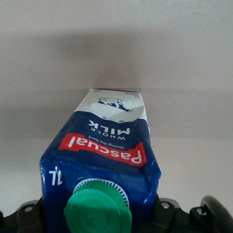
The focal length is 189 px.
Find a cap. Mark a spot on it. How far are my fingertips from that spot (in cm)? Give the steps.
Where the fingertips would meet: pixel (102, 185), depth ≈ 16.4 cm
Cap: pixel (98, 212), depth ≈ 10.5 cm
Ahead = object depth - fingertip depth = 10.5 - 16.4 = -5.9 cm
Right of the fingertips ≈ 0.2 cm
Down from the fingertips ≈ -0.6 cm
Straight-line distance = √(ahead² + right² + down²) = √((-5.9)² + 0.2² + (-0.6)²) = 5.9 cm
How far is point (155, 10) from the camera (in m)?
0.218
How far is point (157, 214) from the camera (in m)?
0.102
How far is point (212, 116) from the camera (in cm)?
27.8
